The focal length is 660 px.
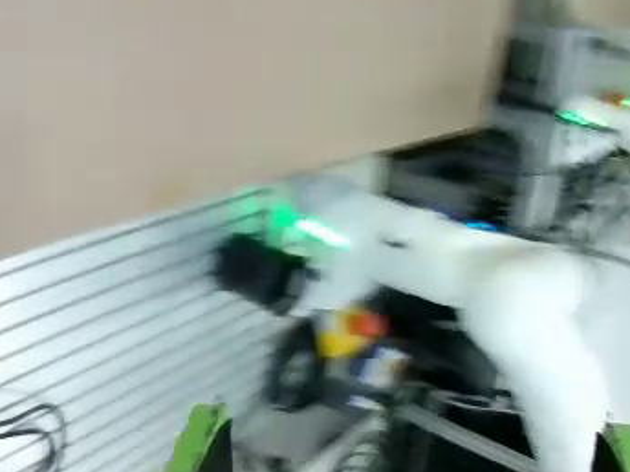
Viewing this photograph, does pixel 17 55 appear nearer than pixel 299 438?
Yes

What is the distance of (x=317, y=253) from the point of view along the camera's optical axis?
2.998ft

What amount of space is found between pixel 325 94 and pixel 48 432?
0.492 m

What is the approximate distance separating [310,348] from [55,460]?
1.505 feet

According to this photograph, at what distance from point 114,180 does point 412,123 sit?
0.453 metres

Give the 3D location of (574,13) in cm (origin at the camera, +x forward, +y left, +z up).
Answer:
(164.8, -69.4, 61.6)

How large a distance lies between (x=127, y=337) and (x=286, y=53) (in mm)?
384

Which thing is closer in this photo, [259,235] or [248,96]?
[248,96]

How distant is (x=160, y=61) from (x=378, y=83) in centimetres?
31.5

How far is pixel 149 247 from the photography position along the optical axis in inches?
29.97

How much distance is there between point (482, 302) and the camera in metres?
0.769

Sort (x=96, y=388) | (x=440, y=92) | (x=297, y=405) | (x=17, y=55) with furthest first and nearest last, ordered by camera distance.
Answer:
1. (x=297, y=405)
2. (x=440, y=92)
3. (x=96, y=388)
4. (x=17, y=55)

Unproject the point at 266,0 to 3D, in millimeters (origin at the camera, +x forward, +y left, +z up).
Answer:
(578, 47, 213)

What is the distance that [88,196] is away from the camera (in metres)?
0.503

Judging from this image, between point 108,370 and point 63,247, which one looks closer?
point 63,247

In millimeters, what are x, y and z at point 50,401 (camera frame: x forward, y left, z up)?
(698, 303, -183)

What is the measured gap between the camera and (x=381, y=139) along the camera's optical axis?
0.807 metres

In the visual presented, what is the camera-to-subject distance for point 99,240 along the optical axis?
0.700 metres

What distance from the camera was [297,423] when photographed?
1.137m

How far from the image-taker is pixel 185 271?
32.30 inches

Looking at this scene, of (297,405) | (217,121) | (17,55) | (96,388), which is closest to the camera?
(17,55)

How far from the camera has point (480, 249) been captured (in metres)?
0.823

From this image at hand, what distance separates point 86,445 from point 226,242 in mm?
316
